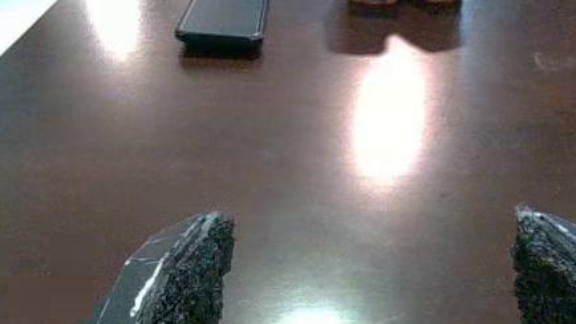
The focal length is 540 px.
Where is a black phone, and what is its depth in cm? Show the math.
Position in the image: (223, 16)
Edge pixels: (185, 12), (265, 18)
Size in pixels = √((265 - 185)² + (18 - 12)²) = 80 px
Physical size ≈ 7.2 cm
Depth = focal length × physical size / size in pixels = 540 × 7.2 / 80 = 48.6 cm
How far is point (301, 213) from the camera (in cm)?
29.8
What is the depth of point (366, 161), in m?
0.342
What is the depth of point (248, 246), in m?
0.275
